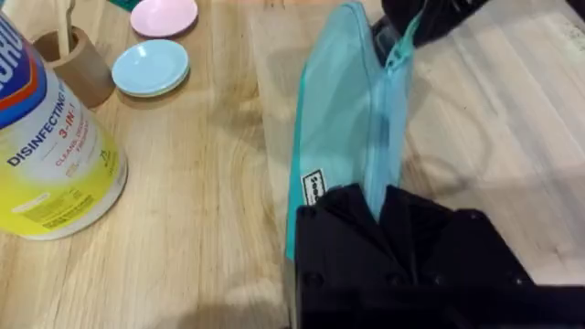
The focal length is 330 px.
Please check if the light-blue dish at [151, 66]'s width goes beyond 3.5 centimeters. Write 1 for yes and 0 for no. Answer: 1
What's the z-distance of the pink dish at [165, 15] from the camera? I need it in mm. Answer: 401 millimeters
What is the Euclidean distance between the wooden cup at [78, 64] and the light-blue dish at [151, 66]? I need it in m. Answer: 0.07 meters
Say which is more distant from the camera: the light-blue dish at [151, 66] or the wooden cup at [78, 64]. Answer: the light-blue dish
